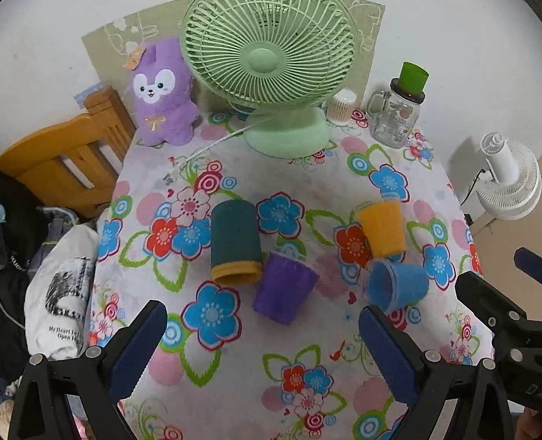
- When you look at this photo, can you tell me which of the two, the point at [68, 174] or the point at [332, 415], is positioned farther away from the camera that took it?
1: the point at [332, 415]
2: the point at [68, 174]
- 2: the point at [68, 174]
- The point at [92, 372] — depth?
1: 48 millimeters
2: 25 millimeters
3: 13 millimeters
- 1: 48 millimeters
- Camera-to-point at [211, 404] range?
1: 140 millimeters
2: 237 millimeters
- 2: 237 millimeters
